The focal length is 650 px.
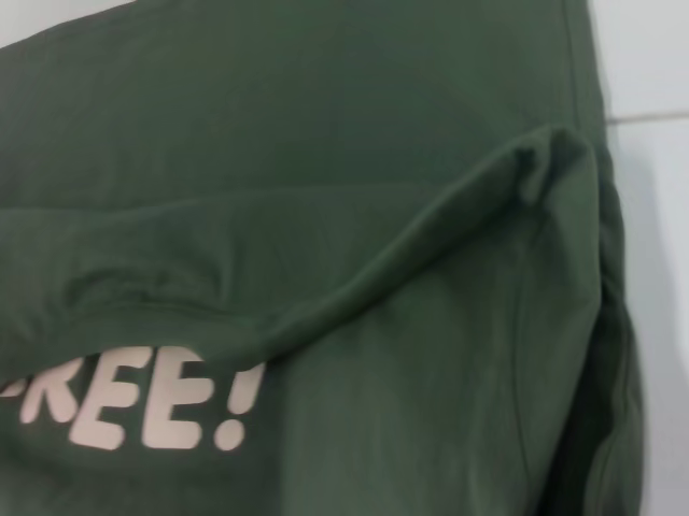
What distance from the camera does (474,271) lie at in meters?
0.285

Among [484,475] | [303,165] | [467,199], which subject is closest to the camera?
[484,475]

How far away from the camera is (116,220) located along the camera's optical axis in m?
0.371

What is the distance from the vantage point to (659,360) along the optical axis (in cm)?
24.2

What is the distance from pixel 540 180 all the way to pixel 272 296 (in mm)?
135

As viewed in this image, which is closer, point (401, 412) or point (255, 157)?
point (401, 412)

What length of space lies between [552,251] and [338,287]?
0.095 meters

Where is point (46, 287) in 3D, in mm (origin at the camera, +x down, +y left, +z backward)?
(15, 167, -361)

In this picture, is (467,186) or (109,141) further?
(109,141)

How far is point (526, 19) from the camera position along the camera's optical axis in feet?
1.179

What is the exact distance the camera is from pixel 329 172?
1.144 ft

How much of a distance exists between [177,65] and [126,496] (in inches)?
11.73

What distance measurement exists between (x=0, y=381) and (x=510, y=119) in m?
0.296

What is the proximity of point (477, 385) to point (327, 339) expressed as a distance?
0.071m

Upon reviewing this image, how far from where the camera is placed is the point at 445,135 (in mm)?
334

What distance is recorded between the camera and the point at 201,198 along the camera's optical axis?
36.7 cm

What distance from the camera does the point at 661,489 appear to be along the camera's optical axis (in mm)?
218

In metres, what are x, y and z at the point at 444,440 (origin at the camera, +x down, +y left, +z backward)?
(0.068, -0.035, -0.247)

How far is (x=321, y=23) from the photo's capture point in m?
0.428

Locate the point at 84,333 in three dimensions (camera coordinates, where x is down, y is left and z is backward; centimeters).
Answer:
(3.8, 13.9, -34.3)

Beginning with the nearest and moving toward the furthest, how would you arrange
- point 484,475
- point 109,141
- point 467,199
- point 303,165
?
point 484,475, point 467,199, point 303,165, point 109,141

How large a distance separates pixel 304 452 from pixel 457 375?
69 millimetres

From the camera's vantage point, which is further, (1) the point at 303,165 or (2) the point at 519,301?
(1) the point at 303,165
